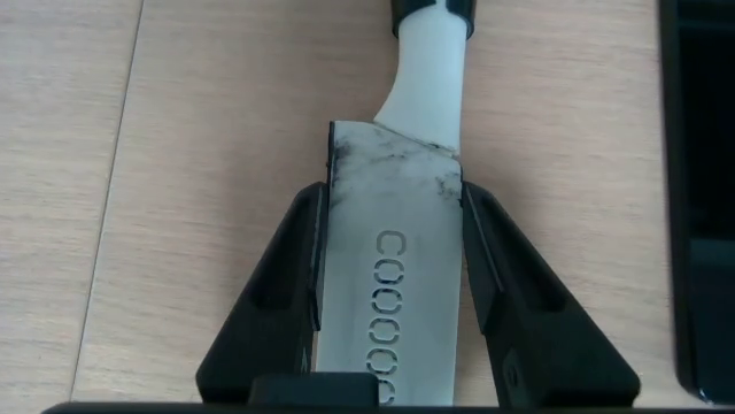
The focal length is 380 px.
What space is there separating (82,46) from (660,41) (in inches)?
9.54

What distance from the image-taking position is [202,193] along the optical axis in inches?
5.73

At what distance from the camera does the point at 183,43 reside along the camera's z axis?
156 mm

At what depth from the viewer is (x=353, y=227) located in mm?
122

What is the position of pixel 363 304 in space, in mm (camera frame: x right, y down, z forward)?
(-1, 31, 117)

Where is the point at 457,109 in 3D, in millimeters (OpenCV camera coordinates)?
(33, -34, 135)

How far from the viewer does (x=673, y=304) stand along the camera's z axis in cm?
13.9

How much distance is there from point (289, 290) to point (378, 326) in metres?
0.04

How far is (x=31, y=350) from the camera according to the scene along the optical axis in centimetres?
13.5

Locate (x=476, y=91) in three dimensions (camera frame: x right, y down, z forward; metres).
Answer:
(0.045, -0.046, 0.152)

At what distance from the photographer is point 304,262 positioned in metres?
0.10

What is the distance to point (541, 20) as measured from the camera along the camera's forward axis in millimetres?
158

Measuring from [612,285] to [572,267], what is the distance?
1.6 centimetres

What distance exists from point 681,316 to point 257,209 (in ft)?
0.54

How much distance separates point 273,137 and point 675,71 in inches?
6.55

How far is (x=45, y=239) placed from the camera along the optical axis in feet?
0.47

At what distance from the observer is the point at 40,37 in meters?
0.16

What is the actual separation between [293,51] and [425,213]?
8.9cm
